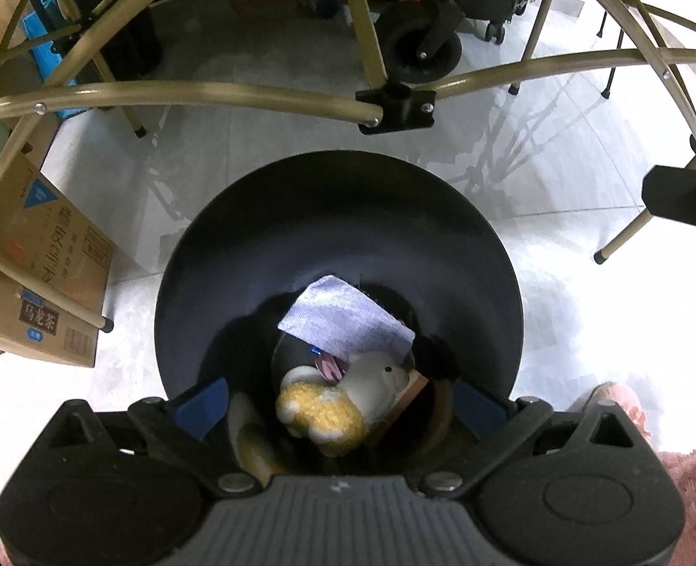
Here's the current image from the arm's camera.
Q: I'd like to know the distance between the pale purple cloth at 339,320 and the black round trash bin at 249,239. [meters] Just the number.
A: 0.15
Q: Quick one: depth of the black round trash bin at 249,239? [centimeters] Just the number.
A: 26
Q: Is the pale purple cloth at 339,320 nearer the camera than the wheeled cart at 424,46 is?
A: Yes
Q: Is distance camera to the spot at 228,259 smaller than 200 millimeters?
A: No
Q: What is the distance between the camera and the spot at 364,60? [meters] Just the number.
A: 0.20
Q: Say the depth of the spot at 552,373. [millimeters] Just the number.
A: 438
